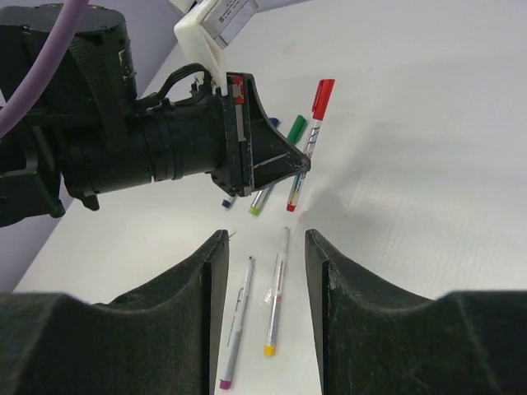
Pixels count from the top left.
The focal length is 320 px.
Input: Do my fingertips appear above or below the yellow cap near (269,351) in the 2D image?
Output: Above.
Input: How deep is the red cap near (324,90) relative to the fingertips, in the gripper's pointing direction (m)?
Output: Approximately 0.197 metres.
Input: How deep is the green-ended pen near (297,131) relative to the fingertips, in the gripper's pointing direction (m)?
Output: Approximately 0.247 metres.
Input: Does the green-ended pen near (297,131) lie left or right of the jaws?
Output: Right.
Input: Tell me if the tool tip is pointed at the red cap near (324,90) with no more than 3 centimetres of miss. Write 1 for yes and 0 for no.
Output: 0
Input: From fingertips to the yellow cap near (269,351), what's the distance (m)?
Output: Approximately 0.190 metres.
